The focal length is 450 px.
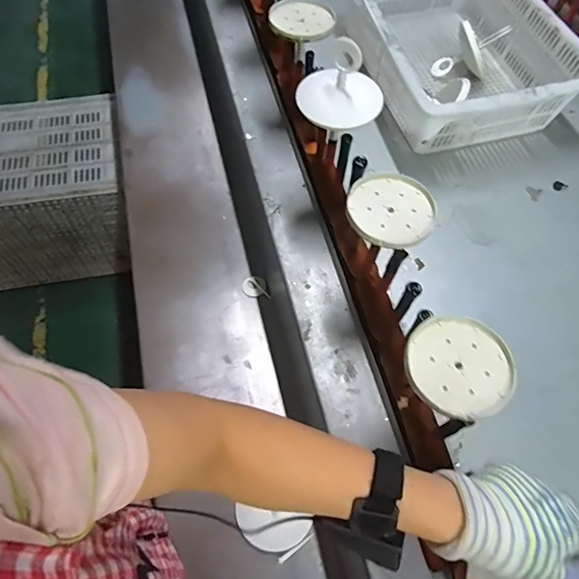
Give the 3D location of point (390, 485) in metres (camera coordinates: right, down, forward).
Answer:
(0.078, 0.151, 0.344)

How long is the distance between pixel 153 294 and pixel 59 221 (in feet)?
2.195

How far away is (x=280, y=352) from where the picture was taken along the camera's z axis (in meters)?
0.849

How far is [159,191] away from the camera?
103.7 centimetres

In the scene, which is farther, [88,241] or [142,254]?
[88,241]

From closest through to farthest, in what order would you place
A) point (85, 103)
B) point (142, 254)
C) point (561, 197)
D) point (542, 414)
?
point (542, 414), point (561, 197), point (142, 254), point (85, 103)

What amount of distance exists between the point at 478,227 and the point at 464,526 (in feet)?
1.905

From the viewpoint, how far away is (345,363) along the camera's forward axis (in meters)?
0.662

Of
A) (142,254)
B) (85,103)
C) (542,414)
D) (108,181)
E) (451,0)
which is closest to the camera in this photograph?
(542,414)

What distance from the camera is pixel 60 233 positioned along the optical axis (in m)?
1.420

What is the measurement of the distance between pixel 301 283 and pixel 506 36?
729 millimetres

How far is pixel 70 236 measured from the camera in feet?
4.718

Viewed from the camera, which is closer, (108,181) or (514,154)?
(514,154)

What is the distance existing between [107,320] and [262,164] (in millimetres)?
976

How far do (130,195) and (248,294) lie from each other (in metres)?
0.384

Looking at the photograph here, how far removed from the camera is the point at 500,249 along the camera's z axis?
30.65 inches

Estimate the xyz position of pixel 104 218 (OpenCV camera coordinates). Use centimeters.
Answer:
(-57.8, -22.3, 139.9)

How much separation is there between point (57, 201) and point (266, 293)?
782 mm

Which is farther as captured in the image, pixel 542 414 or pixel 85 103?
pixel 85 103

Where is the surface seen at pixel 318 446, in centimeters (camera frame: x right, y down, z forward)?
(2.3, 12.7, 36.1)

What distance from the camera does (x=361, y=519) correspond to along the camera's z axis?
0.347m

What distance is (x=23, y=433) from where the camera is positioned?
19.3cm

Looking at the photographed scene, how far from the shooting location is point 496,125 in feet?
2.772
